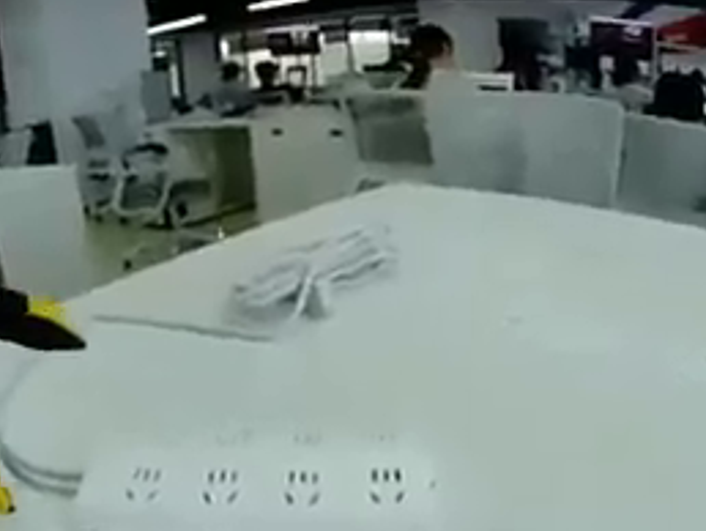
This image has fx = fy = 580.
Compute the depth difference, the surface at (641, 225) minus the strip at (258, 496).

roughly 63 cm

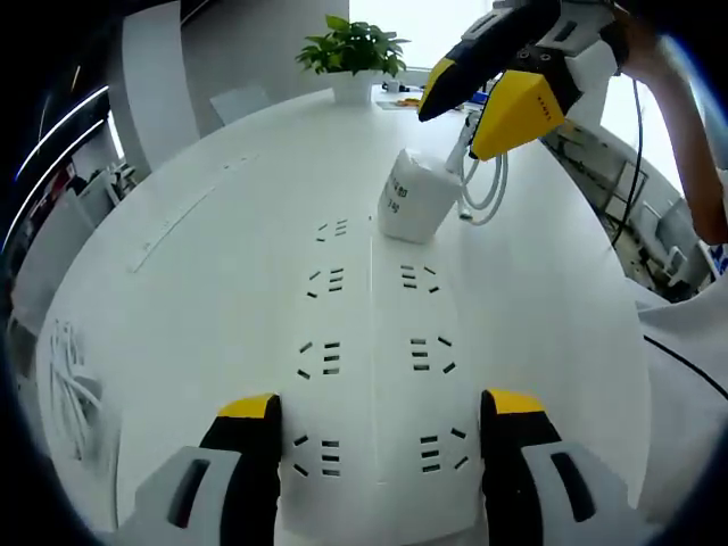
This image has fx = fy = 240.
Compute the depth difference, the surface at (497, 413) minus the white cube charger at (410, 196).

roughly -5 cm

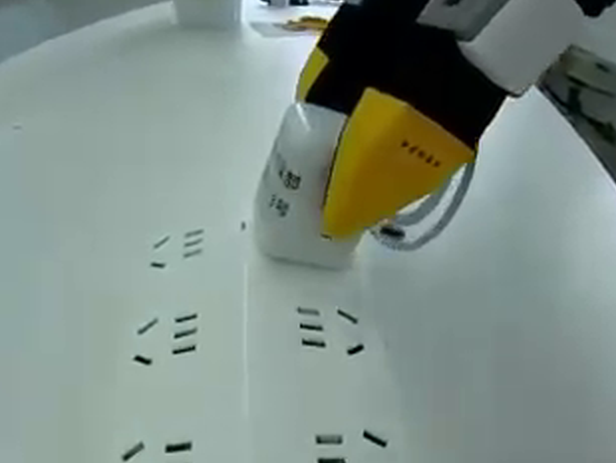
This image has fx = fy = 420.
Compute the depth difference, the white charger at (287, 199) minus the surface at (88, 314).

roughly -3 cm

